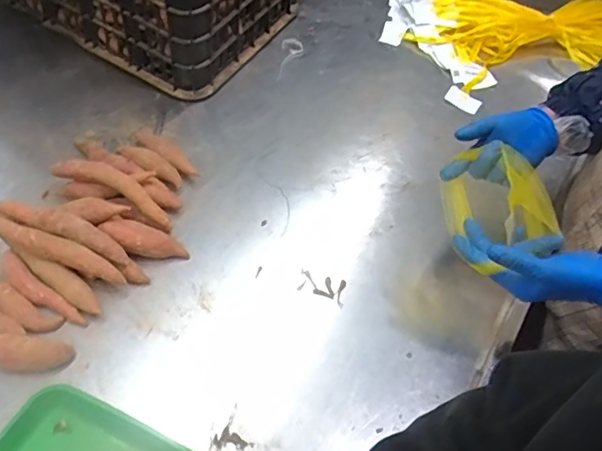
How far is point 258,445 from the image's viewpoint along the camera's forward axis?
1.931 feet

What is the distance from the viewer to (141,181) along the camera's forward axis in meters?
0.730

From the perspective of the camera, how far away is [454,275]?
736mm

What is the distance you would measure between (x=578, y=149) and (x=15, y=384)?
764mm

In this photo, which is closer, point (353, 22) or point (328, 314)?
point (328, 314)

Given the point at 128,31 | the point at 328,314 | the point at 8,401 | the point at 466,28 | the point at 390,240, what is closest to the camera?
the point at 8,401

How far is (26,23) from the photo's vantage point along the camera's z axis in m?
0.942

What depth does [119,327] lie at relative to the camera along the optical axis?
648mm

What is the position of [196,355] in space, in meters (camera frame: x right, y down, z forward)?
(-0.128, 0.159, 0.638)

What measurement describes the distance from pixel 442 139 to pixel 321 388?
0.482 m

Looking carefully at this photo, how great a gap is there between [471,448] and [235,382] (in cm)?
34.4

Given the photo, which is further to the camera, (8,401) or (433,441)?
(8,401)

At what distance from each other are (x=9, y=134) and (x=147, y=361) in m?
0.452

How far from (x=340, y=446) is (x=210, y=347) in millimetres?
192

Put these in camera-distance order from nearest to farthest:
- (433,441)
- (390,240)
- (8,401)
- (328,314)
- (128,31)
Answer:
(433,441)
(8,401)
(328,314)
(390,240)
(128,31)

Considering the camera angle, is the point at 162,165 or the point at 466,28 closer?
the point at 162,165

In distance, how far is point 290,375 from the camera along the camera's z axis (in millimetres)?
639

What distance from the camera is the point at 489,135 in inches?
27.54

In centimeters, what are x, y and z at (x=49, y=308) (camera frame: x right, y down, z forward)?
(-31.0, 10.2, 63.7)

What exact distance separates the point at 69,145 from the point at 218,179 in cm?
23.6

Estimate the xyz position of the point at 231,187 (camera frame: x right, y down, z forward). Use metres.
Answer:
(-0.105, -0.057, 0.788)

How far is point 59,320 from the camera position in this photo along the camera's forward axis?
0.638 m

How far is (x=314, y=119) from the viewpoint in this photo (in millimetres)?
885
